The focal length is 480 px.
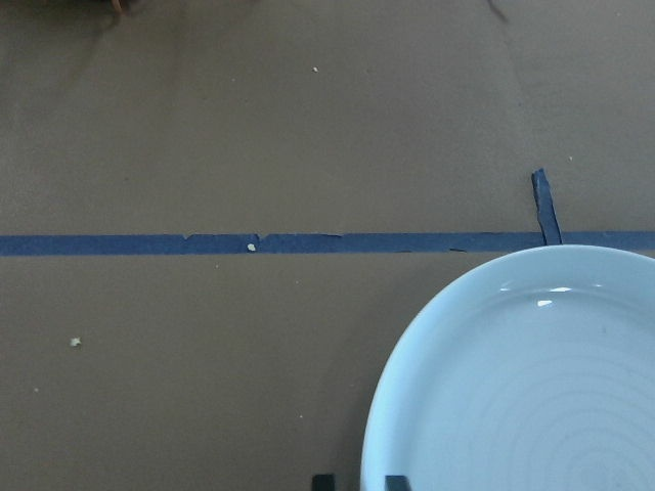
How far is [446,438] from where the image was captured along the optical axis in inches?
6.89

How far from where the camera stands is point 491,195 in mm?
229

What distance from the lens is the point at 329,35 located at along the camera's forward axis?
269 millimetres

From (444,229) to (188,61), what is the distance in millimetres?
161

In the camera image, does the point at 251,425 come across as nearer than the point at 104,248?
Yes

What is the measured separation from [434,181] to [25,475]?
0.204 m

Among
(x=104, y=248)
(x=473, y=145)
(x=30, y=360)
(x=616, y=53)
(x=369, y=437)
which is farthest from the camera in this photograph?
(x=616, y=53)

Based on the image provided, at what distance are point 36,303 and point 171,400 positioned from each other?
70 mm

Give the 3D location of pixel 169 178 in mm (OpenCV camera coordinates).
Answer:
(-74, -33, 222)

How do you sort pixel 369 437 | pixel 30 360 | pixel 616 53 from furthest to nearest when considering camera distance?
pixel 616 53, pixel 30 360, pixel 369 437

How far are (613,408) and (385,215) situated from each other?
12.0 cm

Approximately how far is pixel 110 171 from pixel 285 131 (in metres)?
0.085

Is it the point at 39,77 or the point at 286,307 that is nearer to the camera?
the point at 286,307

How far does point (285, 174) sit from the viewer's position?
227mm

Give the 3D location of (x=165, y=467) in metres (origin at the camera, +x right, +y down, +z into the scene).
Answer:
(-0.058, 0.079, 0.170)

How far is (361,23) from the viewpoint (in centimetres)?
27.6

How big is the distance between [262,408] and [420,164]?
0.444ft

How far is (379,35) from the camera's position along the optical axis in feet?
0.892

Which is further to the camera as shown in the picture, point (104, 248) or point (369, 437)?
point (104, 248)

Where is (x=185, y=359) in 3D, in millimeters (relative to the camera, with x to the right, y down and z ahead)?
(-56, 44, 187)

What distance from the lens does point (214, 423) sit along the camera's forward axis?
6.98 inches

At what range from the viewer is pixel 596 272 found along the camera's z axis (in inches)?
7.66

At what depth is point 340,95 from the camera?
0.251 meters
